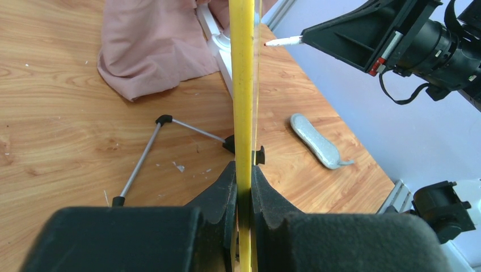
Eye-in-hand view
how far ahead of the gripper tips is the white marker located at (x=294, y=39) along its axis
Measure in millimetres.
around 186 mm

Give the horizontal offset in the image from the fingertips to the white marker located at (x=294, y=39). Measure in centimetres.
right: 5.4 cm

